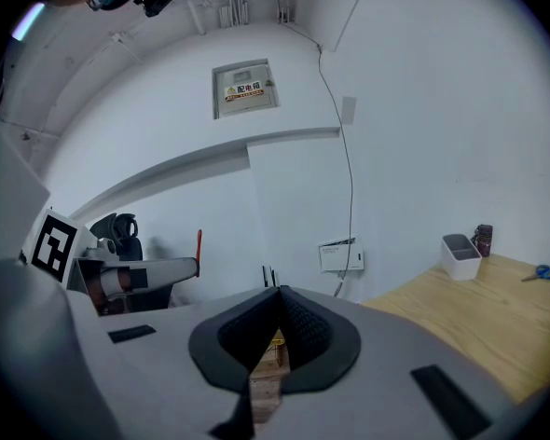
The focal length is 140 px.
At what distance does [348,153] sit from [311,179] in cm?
33.8

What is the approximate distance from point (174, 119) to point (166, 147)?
0.746 ft

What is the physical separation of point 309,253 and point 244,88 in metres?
1.300

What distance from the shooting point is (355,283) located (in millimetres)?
913

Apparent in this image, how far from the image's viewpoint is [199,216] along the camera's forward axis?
0.991m

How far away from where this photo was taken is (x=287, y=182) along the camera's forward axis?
88.6 centimetres

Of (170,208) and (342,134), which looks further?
(170,208)

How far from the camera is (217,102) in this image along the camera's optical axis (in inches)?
32.20

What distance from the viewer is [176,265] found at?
133mm

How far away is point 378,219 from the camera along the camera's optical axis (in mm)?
777

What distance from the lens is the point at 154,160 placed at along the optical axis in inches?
31.98

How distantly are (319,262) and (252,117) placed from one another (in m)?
1.071

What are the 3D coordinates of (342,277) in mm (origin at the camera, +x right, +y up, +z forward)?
(481, -414, 912)

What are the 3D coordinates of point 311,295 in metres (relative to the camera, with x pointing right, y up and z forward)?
(0.025, -0.053, 0.090)

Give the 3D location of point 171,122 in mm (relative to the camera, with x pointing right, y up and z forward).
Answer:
(-772, 716, 789)

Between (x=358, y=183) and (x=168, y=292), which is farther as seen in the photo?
(x=358, y=183)

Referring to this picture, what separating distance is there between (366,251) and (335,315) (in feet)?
3.284

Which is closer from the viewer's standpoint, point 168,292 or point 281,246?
point 168,292

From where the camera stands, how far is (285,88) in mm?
777

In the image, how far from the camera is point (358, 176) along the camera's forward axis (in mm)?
858

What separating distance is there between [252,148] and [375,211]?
0.910 meters
